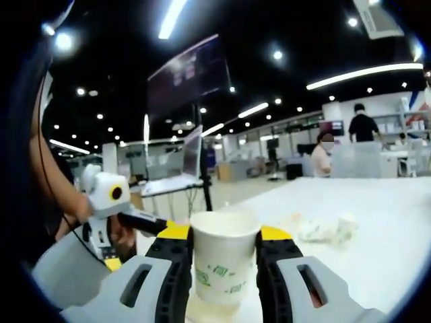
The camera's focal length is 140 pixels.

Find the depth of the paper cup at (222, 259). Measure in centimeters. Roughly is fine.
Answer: around 8 centimetres
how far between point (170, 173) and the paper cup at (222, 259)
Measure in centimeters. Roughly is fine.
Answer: around 568 centimetres
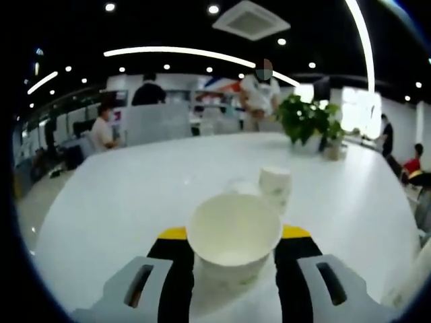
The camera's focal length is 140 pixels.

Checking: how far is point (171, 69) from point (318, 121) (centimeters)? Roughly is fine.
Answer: around 505 centimetres
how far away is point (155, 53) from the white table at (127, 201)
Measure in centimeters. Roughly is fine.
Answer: around 485 centimetres
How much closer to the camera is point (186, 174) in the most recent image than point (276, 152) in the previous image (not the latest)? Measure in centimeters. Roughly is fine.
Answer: 439 centimetres
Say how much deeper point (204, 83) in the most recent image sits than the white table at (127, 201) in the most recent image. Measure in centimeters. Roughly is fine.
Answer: around 437 centimetres
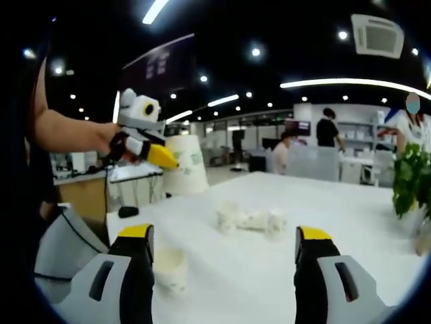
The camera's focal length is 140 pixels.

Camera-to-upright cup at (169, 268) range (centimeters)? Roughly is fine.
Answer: around 16 centimetres
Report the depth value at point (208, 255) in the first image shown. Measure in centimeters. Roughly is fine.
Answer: around 9 centimetres
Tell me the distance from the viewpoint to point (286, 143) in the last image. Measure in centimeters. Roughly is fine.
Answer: around 222 centimetres
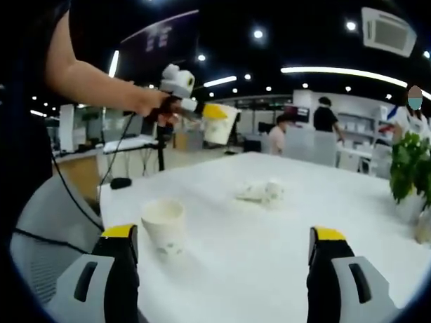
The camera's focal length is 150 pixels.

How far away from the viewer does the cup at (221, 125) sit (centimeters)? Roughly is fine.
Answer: around 31 centimetres
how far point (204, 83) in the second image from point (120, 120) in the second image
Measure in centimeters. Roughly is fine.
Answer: around 356 centimetres
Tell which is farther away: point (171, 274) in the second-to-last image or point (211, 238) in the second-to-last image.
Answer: point (211, 238) in the second-to-last image
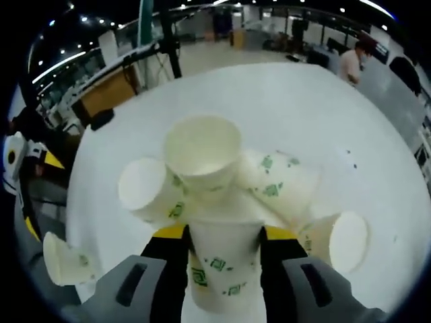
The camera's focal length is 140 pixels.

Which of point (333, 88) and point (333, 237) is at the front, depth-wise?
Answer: point (333, 237)
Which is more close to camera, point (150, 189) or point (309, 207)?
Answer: point (150, 189)
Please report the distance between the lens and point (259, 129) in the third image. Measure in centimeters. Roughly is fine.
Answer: around 504 centimetres
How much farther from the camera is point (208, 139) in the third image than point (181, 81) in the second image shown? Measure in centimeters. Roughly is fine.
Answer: 121 centimetres
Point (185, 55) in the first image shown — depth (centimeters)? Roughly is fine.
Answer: around 59 centimetres
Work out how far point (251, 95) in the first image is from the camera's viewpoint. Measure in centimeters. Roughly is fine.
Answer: around 389 centimetres
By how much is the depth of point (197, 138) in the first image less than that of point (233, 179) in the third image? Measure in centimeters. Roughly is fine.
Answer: 41 centimetres
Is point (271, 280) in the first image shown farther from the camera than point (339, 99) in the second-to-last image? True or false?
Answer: false
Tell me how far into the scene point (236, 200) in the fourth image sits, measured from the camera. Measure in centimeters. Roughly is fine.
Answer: around 45 centimetres
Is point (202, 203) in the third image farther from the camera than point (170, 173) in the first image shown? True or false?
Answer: false
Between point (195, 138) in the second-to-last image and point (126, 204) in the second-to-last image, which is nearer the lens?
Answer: point (126, 204) in the second-to-last image
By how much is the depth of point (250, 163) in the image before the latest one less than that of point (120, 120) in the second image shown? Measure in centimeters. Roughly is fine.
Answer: 114 centimetres
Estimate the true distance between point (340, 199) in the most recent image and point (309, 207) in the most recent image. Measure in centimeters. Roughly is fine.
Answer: around 6 centimetres
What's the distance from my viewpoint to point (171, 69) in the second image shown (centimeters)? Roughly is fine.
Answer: around 377 centimetres
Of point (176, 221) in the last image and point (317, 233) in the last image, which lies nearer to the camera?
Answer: point (317, 233) in the last image
